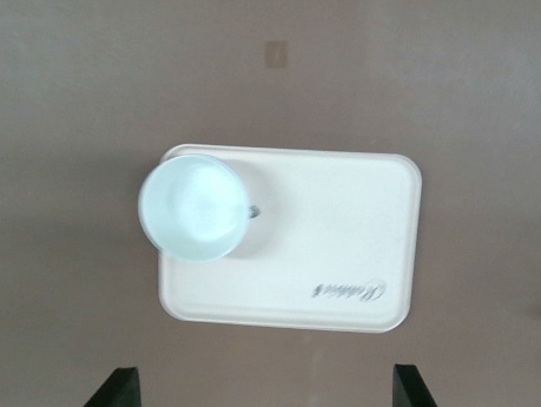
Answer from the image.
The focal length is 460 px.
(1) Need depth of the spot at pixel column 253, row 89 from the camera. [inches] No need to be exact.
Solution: 21
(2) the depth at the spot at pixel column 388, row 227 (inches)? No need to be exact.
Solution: 21
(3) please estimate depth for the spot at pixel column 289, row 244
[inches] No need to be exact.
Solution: 22
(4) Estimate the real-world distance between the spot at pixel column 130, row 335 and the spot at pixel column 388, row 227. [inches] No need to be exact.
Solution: 14
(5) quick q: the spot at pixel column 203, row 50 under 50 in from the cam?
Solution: yep
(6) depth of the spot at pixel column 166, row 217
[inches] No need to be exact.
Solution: 21
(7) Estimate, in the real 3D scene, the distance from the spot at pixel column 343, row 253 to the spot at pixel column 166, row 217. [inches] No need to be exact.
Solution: 8
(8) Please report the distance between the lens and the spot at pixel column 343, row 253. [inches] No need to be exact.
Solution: 22
